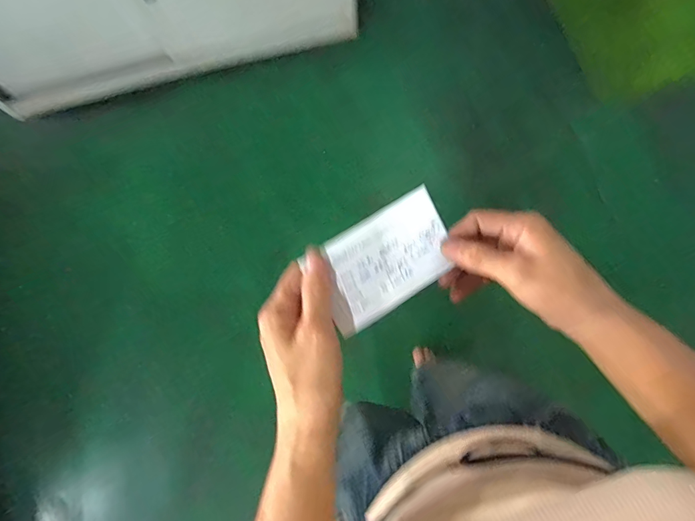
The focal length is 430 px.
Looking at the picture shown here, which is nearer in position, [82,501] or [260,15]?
[82,501]

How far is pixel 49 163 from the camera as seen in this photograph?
5.577 ft

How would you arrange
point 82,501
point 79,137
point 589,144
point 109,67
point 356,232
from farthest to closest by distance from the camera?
point 79,137 > point 109,67 > point 589,144 > point 82,501 > point 356,232

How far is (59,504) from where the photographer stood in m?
1.232

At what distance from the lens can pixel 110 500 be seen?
4.063 feet

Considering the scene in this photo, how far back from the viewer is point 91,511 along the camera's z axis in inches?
47.37

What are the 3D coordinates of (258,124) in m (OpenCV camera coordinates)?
(-0.371, -0.576, 1.856)

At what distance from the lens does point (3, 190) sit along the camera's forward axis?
5.391 ft

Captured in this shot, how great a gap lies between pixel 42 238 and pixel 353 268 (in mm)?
1837

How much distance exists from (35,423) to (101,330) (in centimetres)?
32.2

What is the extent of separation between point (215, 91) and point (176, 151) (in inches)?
12.00

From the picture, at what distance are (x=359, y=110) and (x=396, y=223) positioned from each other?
1594 mm

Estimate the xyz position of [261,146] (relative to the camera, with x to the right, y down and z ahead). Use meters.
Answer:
(-0.367, -0.496, 1.909)

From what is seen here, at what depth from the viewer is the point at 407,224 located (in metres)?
0.307

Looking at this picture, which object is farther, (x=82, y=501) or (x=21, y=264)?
(x=21, y=264)

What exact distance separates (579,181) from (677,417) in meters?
1.324

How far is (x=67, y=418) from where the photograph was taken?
1.261m

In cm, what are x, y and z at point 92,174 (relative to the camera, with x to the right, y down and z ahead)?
(-100.1, -34.1, 178.3)

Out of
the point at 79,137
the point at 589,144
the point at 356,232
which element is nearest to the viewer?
the point at 356,232

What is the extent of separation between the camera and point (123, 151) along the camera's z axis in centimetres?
180.1

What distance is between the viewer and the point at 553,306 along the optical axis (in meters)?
0.280

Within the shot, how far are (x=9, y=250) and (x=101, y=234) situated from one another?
295mm
